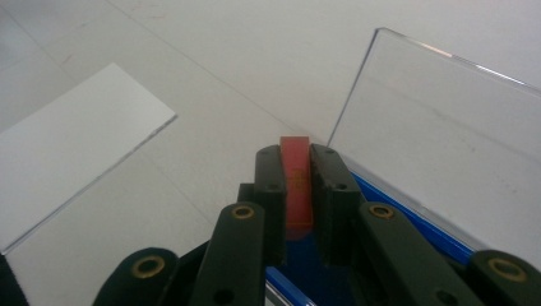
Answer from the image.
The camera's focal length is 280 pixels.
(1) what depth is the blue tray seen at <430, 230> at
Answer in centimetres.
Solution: Depth: 15.2 centimetres.
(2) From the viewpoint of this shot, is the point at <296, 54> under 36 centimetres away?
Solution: yes
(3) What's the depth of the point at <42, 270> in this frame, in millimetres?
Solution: I'd estimate 175 millimetres.
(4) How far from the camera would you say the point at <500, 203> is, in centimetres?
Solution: Maybe 17.5 centimetres.
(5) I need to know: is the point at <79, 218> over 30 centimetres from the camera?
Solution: no
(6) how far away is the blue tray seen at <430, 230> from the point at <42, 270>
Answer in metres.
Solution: Roughly 0.236 metres.
